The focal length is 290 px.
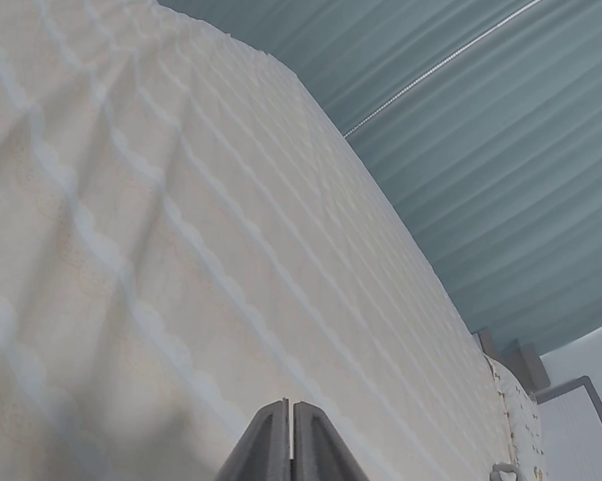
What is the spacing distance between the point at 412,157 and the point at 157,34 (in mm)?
1202

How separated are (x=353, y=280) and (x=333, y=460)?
383mm

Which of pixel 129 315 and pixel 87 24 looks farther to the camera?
pixel 87 24

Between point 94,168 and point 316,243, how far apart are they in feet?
0.94

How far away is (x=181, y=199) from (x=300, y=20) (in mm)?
1435

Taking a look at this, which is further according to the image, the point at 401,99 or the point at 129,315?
the point at 401,99

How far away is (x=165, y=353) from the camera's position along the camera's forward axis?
0.16 metres

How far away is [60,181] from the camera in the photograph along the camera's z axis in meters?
0.15

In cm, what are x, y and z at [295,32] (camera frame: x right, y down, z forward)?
(-1.9, -101.8, 126.8)

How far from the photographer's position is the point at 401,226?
3.409 ft

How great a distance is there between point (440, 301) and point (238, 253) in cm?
86.8

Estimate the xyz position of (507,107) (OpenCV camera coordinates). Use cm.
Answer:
(90.3, -59.0, 108.1)

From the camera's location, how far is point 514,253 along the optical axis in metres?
1.29

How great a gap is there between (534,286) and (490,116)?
0.90 meters

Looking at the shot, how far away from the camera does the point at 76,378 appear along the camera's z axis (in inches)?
4.46

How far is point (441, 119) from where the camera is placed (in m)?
1.21

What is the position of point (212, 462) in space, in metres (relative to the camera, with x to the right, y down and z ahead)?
(-0.053, 0.134, 0.145)

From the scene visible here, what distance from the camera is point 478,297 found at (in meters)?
1.45

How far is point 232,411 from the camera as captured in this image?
0.579ft

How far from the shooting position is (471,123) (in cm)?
116.3

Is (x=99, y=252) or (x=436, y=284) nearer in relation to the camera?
(x=99, y=252)

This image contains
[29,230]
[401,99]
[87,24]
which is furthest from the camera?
[401,99]

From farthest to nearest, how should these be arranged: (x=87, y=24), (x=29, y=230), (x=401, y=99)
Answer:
1. (x=401, y=99)
2. (x=87, y=24)
3. (x=29, y=230)
